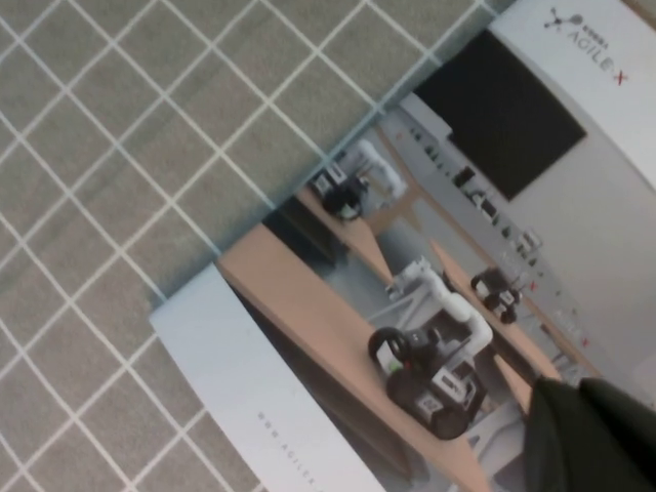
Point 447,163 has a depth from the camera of 0.321 meters.
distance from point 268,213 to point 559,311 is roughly 0.158 meters
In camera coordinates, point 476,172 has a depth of 0.318 meters.
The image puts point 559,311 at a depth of 0.304 meters.
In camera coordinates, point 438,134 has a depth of 0.325 meters.
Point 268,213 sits 0.340 meters from the camera.
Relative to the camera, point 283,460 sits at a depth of 0.310 meters.
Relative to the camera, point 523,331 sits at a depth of 0.305 meters.
